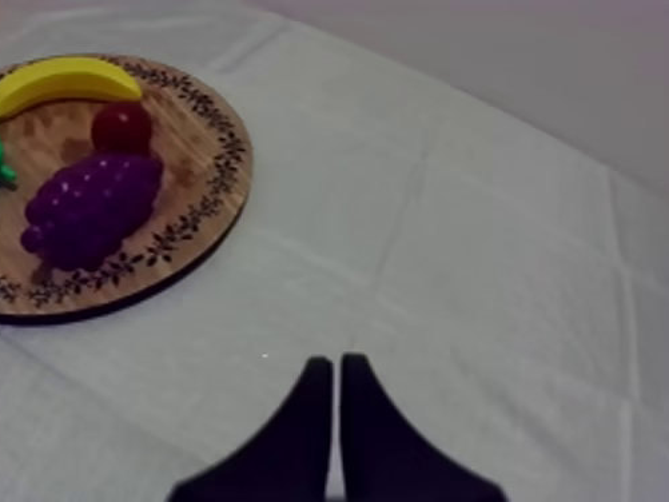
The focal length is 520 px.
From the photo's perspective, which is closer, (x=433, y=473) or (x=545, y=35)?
(x=433, y=473)

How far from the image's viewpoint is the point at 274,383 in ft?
0.92

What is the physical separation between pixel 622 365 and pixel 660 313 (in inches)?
3.90

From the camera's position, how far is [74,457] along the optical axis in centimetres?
22.3

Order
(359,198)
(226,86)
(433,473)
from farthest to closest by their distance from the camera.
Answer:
(226,86)
(359,198)
(433,473)

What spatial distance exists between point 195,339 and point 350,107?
0.30 meters

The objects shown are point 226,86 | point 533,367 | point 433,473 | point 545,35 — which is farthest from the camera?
point 545,35

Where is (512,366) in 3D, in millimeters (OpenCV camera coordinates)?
(118, 77, 327)

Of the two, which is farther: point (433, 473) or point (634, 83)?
point (634, 83)

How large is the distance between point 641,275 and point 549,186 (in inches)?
5.25

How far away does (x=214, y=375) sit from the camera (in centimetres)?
27.4

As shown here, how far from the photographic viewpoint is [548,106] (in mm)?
568

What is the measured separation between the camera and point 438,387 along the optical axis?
303 mm

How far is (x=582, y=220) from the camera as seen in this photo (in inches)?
18.68

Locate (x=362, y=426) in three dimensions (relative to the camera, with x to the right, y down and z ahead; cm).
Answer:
(0.4, 2.8, 8.0)

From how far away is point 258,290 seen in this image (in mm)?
322

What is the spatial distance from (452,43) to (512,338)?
38.0 cm

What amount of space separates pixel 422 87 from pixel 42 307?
46.5 cm

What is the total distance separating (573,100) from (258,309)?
1.513 feet

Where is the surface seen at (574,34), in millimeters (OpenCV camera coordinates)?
(273, -250, 512)

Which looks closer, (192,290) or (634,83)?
(192,290)

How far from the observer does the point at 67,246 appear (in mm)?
270

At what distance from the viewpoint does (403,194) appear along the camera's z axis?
16.78 inches
